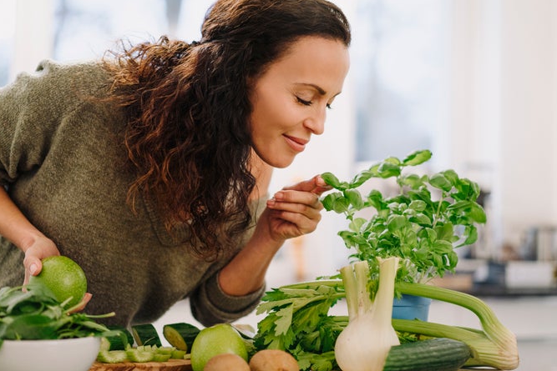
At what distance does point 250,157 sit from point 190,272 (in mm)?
317

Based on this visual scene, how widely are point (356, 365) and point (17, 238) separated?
73 cm

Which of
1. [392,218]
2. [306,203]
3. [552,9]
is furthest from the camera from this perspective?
[552,9]

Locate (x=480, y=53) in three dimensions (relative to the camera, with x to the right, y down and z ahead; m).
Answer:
(1.20, -0.79, 4.10)

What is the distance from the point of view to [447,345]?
3.24 ft

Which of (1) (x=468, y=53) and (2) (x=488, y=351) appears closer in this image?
(2) (x=488, y=351)

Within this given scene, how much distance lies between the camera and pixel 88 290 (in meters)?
1.49

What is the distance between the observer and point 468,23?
414 cm

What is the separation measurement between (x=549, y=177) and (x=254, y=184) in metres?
2.92

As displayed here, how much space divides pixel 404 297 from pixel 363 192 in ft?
7.85

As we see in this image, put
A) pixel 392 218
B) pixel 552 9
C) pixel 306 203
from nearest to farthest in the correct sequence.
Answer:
pixel 392 218 → pixel 306 203 → pixel 552 9

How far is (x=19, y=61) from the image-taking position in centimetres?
322

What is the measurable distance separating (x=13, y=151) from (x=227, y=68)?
1.52 feet

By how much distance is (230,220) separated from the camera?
4.84ft

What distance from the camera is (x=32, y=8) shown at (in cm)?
323

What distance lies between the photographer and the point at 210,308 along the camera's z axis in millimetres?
1603

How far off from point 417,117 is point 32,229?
3.13 metres

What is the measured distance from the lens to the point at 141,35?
136 inches

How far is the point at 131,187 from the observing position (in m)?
1.35

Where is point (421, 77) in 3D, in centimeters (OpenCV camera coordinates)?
(86, -65, 414)

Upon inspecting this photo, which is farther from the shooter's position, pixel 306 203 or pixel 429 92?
pixel 429 92

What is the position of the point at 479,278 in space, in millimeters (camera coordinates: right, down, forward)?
(982, 452, 3360)
